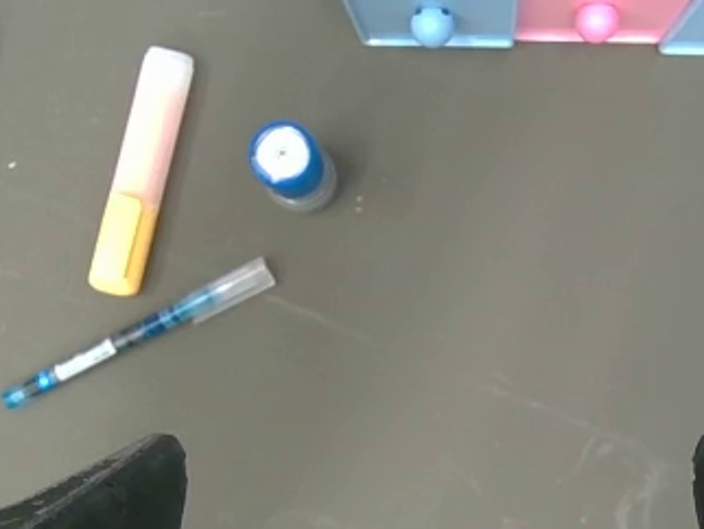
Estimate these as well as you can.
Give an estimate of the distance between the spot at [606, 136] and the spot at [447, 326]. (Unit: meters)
0.121 m

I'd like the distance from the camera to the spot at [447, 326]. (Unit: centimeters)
41.1 cm

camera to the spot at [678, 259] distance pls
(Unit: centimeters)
40.2 cm

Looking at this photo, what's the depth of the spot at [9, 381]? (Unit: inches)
16.9 in

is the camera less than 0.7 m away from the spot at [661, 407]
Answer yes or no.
Yes

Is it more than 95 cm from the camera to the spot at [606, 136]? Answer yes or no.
No

